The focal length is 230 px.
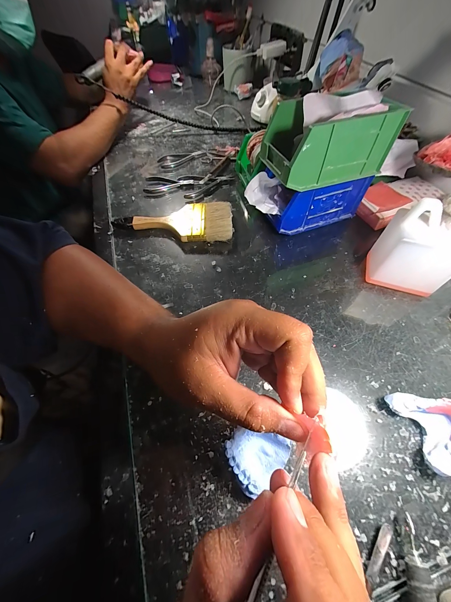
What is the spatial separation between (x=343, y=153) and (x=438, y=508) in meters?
0.419

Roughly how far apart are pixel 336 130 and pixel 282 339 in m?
0.304

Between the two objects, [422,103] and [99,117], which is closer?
[422,103]

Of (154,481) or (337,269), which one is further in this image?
(337,269)

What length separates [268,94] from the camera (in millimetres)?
649

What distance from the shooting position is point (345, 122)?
0.290 meters

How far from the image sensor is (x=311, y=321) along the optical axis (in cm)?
33.0

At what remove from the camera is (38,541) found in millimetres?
191

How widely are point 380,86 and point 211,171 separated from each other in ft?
1.093

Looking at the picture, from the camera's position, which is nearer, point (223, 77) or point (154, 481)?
point (154, 481)

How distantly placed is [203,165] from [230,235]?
276 mm

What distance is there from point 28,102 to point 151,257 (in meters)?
0.696

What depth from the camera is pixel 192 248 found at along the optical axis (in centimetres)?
41.6

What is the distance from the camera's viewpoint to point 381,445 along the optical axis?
9.78 inches

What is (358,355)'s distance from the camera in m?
0.304

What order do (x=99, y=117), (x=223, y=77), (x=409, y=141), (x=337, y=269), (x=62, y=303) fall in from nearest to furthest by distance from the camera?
(x=62, y=303), (x=337, y=269), (x=409, y=141), (x=99, y=117), (x=223, y=77)

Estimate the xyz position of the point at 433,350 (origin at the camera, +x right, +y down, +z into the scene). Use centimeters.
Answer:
(27.2, 6.4, 30.4)

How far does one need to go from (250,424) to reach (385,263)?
302 millimetres

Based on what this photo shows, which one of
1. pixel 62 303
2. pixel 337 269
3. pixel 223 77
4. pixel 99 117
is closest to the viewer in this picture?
pixel 62 303

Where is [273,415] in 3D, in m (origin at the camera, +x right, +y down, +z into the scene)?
(0.030, 0.071, 0.145)

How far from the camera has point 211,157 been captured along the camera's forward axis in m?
0.585

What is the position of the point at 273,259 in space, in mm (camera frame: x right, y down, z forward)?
(82, -72, 400)

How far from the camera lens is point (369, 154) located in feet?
1.112
